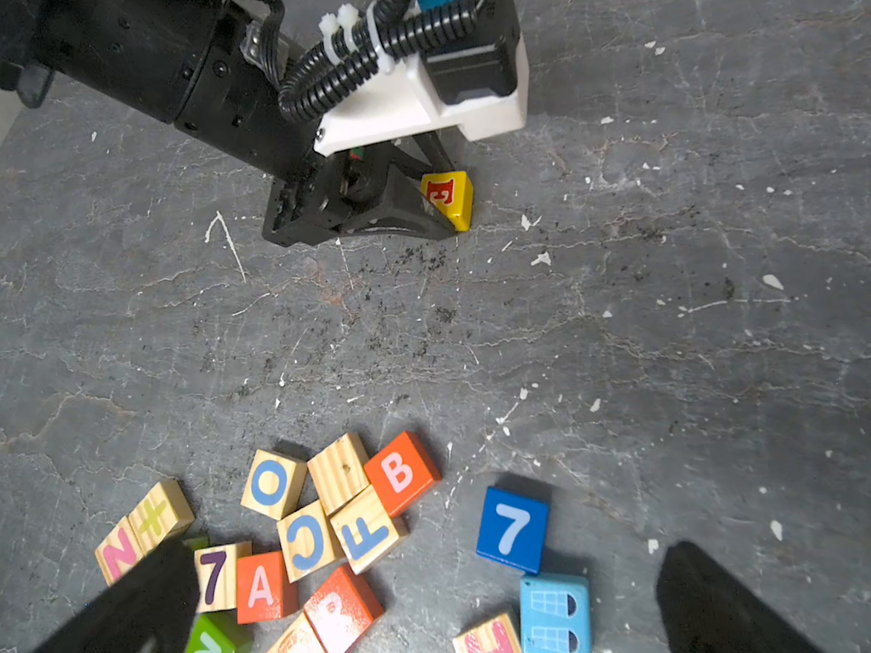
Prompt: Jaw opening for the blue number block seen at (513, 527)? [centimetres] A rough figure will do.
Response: about 3 cm

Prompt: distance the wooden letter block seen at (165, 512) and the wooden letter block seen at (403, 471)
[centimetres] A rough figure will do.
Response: about 16 cm

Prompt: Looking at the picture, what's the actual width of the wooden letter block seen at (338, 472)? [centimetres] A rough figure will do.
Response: about 3 cm

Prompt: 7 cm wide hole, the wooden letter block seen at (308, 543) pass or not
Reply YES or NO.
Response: YES

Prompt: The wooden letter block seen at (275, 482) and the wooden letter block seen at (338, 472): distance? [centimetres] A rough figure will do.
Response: about 4 cm

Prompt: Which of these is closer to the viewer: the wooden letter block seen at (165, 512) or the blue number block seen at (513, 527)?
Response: the blue number block

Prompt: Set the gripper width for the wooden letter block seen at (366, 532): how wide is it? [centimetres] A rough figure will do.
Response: about 3 cm

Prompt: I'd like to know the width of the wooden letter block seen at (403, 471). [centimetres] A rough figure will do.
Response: about 3 cm

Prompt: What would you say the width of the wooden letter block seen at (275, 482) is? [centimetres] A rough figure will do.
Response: about 3 cm

